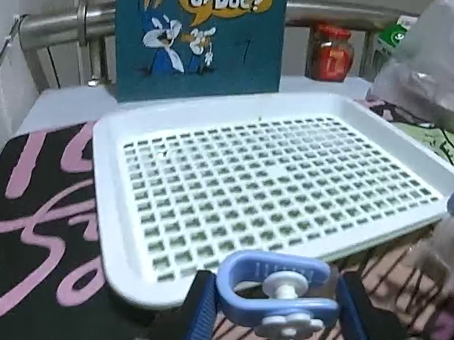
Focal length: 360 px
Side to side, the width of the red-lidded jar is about eighty-one millimetres.
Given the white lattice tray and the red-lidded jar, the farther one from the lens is the red-lidded jar.
